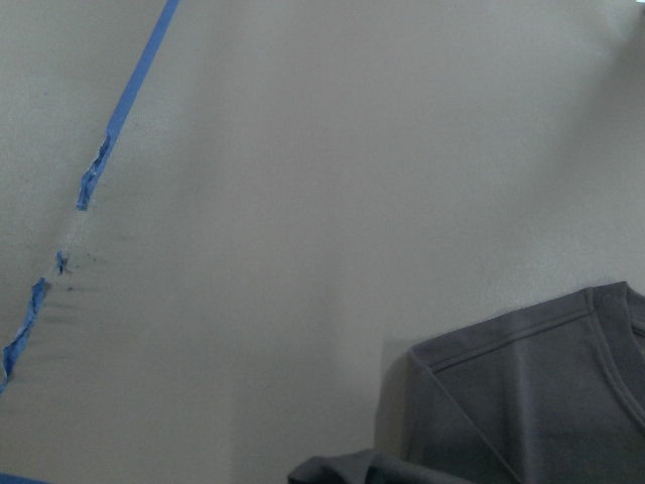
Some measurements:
### What's the z-distance of the surface at (497, 279) from the camera? Report lengths in millimeters. Format: JSON
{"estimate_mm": 267}

### At what distance from the camera does the surface at (581, 377) appear? Report lengths in millimeters. Format: JSON
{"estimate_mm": 245}

### What is the distance between the camera and the surface at (49, 17)? Report lengths in millimeters. Format: JSON
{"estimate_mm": 345}

### quick check: the surface at (487, 467) or the surface at (103, 285) closer to cam? Format: JSON
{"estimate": "surface at (487, 467)"}

